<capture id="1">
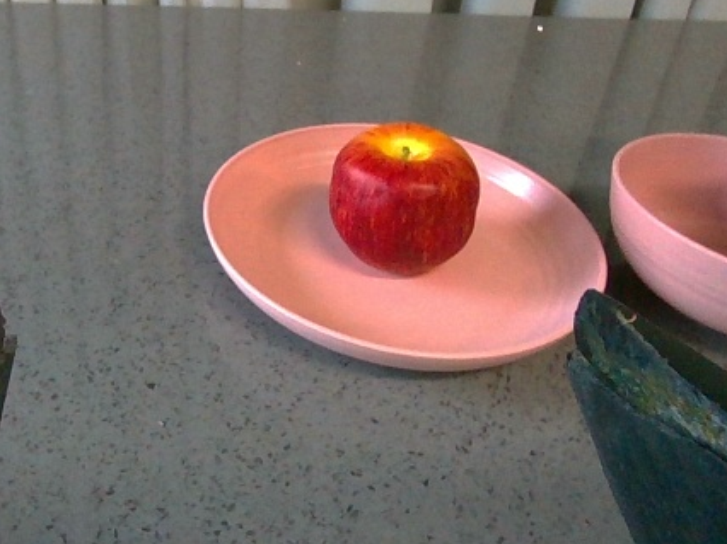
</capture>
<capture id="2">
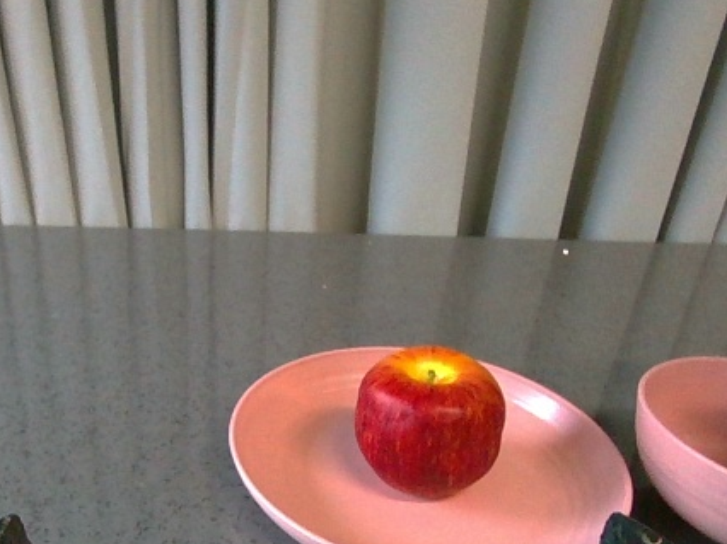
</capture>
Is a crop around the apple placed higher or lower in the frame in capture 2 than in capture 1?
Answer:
Lower
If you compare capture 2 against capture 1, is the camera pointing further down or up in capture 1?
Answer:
Down
